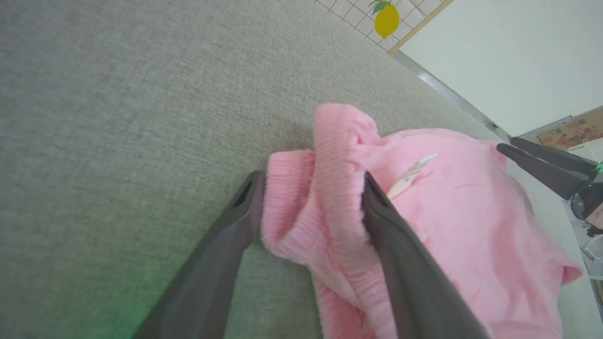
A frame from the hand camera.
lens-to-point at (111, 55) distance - 3.7 in
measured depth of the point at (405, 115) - 8.0 in
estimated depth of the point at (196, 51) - 4.6 in
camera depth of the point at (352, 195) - 3.5 in
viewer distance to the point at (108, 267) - 2.8 in
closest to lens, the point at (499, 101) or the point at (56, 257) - the point at (56, 257)
